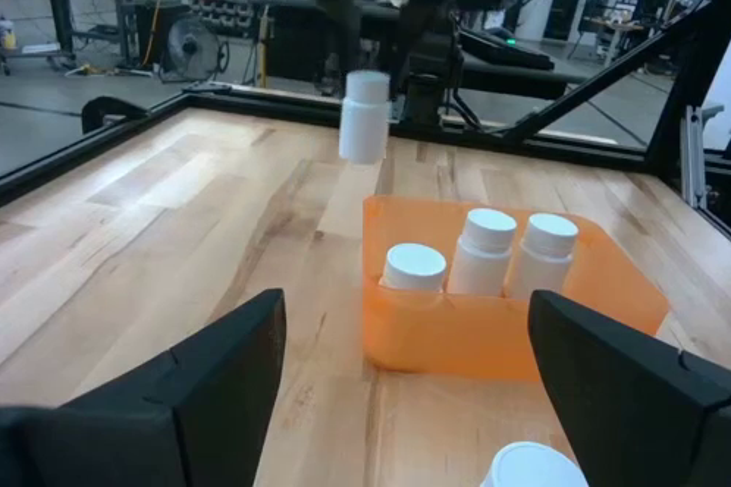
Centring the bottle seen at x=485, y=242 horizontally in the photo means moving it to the left.
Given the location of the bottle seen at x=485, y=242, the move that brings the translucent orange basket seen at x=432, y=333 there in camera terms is 1.7 in right, 2.1 in up and 2.0 in forward.
